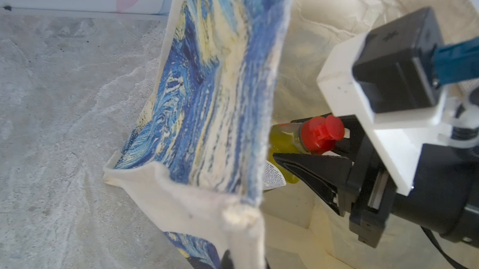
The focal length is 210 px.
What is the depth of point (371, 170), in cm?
14.2
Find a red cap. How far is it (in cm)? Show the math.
Pixel: (321, 131)
Endpoints: (302, 141), (343, 125)
Apparent size = √((343 − 302)² + (141 − 125)²) = 44 px
True size ≈ 3.6 cm
Depth = focal length × true size ÷ apparent size = 210 × 3.6 ÷ 44 = 17.2 cm
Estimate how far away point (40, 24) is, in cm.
27.9
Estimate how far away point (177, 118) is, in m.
0.169
